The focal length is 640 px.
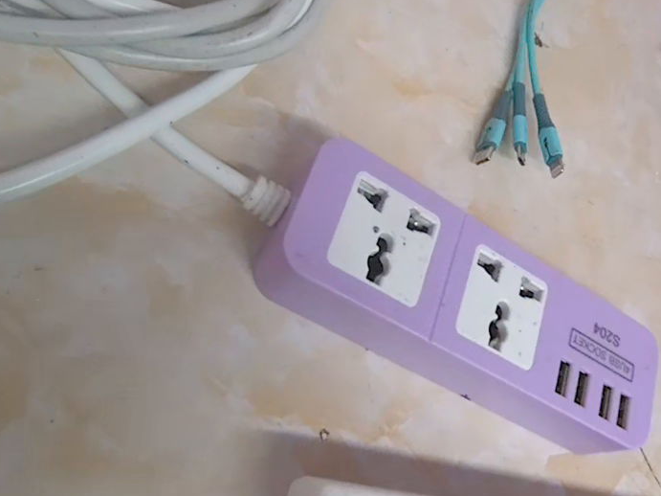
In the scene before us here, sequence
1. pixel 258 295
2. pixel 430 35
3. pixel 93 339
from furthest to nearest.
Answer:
pixel 430 35, pixel 258 295, pixel 93 339

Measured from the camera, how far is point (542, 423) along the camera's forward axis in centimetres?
23.5

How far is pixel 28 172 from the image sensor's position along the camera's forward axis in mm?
191

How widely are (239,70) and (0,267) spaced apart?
92 mm

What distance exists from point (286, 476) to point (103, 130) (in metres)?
0.118

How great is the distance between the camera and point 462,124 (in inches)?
10.89

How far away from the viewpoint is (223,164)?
219mm

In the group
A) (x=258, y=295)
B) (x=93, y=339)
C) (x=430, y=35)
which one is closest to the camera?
(x=93, y=339)

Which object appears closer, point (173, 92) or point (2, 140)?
point (2, 140)

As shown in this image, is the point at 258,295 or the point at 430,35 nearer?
the point at 258,295

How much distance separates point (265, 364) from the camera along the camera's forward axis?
0.712ft

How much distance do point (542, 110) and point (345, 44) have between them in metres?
0.096

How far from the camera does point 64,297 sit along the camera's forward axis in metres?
0.201

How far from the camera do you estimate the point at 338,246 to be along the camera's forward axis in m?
0.204

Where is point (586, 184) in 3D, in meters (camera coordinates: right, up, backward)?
(0.125, 0.029, -0.296)

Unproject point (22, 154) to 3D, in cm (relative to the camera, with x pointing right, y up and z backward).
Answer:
(-8.8, 2.5, -20.7)

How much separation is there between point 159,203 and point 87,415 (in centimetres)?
6.5

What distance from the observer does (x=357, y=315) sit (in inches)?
8.14

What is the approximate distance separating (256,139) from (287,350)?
2.81 inches

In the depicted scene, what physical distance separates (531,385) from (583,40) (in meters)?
0.190

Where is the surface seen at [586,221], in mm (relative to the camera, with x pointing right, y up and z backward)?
(123, 12, -290)

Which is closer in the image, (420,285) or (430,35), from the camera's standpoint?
(420,285)

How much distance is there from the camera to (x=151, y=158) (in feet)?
0.729
